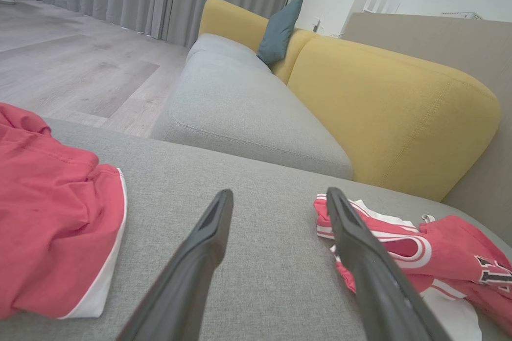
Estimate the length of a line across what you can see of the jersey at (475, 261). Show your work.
Real size ≈ 7.7 cm
Opposite edges: (458, 298), (487, 237)
Size in the image = √((487 − 458)² + (298 − 237)²) = 68 px
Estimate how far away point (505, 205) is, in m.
0.659
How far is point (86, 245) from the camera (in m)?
0.161
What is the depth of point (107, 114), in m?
1.085
